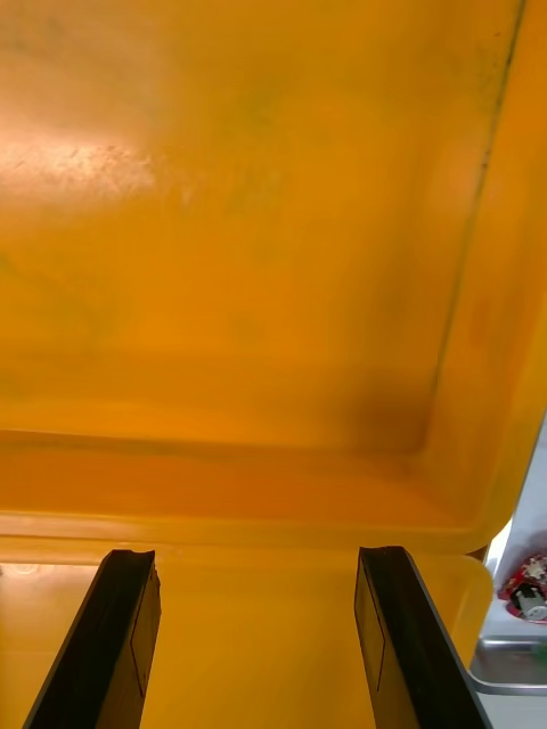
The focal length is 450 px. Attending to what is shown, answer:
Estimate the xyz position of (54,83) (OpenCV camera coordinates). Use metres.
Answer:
(-0.098, -0.128, 0.209)

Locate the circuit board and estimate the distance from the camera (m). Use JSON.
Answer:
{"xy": [527, 588], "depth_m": 0.308}

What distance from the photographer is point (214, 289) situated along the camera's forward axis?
244mm

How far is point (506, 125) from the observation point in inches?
8.62

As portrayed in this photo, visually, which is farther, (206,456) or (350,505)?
(206,456)

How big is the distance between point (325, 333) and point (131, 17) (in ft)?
0.59

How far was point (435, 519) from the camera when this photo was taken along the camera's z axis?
0.23 m

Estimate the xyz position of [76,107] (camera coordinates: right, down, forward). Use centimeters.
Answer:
(-8.9, -11.8, 21.3)

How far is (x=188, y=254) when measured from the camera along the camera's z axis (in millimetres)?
238

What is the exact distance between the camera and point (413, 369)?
10.45 inches

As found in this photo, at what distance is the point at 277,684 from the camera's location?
341 mm

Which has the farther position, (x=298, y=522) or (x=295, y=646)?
(x=295, y=646)

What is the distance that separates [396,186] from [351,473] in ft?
0.53

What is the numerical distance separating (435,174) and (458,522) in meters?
0.18

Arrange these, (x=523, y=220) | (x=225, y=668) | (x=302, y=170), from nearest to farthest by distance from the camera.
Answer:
(x=523, y=220)
(x=302, y=170)
(x=225, y=668)

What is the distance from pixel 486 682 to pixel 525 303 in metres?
0.28

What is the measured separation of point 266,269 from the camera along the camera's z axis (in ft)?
0.80

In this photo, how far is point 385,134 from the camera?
0.739ft
